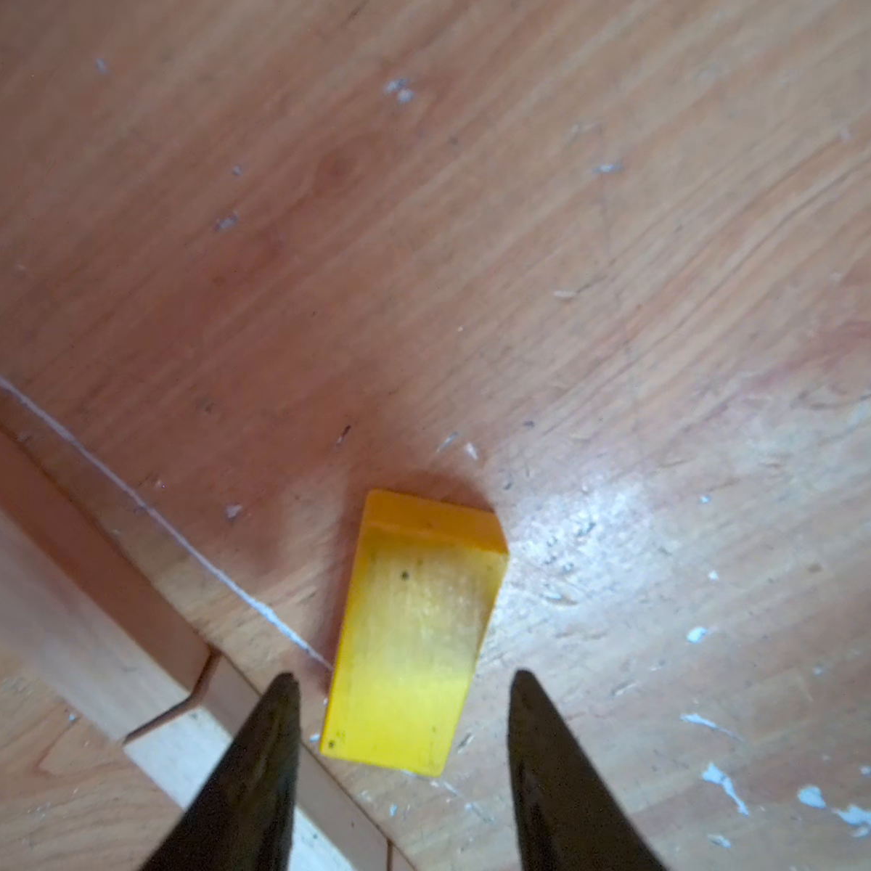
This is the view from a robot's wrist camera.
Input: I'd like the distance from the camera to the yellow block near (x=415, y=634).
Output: 10.0 centimetres
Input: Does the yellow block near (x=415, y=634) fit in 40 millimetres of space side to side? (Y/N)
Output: Y
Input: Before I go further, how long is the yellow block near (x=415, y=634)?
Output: 6.0 centimetres
